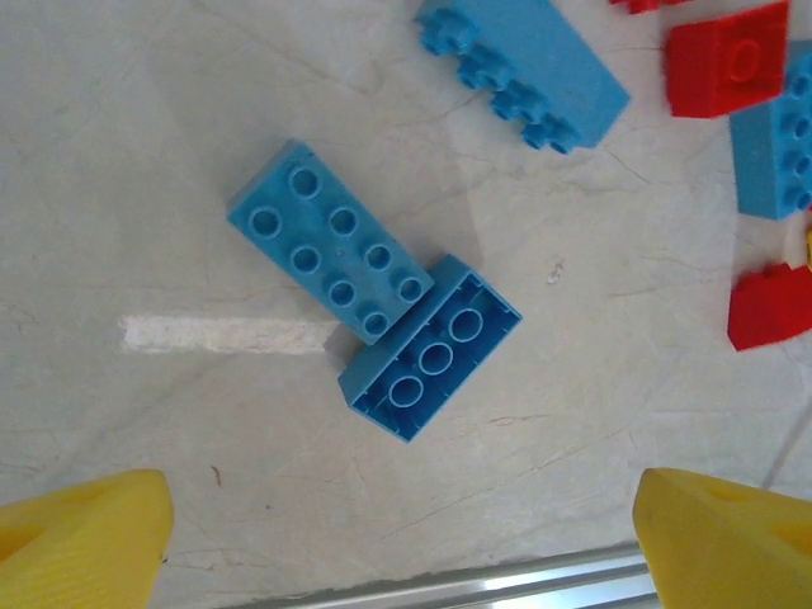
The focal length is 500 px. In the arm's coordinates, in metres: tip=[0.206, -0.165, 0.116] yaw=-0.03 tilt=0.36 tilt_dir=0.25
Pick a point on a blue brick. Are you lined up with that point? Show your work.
Blue brick: at (297, 212)
Spot straight below the gripper: (306, 315)
Gap right in the picture ≈ -0.003 m
Gap up in the picture ≈ 0.040 m
Picture right, in the arm's axes = (cos(yaw), sin(yaw)) = (cos(-0.03), sin(-0.03)) = (1.000, -0.030)
Picture up, in the arm's axes = (-sin(yaw), cos(yaw)) = (0.030, 1.000)
Move = gap right · picture right + gap up · picture up = -0.003 · (1.000, -0.030) + 0.040 · (0.030, 1.000) = (-0.002, 0.040) m
Target = tip + move = (0.206, -0.165) + (-0.002, 0.040) = (0.204, -0.125) m
Length of the move = √((-0.002)² + 0.040²) = 0.040 m
Lined up (within 0.02 m)? 0.040 ≥ 0.02, so no
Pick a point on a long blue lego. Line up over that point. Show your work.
Long blue lego: at (517, 50)
Spot straight below the gripper: (306, 315)
Gap right in the picture ≈ 0.058 m
Gap up in the picture ≈ 0.084 m
Picture right, in the arm's axes = (cos(yaw), sin(yaw)) = (cos(-0.03), sin(-0.03)) = (1.000, -0.030)
Picture up, in the arm's axes = (-sin(yaw), cos(yaw)) = (0.030, 1.000)
Move = gap right · picture right + gap up · picture up = 0.058 · (1.000, -0.030) + 0.084 · (0.030, 1.000) = (0.061, 0.082) m
Target = tip + move = (0.206, -0.165) + (0.061, 0.082) = (0.267, -0.083) m
Length of the move = √(0.061² + 0.082²) = 0.102 m
Lined up to begin with (within 0.02 m)? 0.102 ≥ 0.02, so no
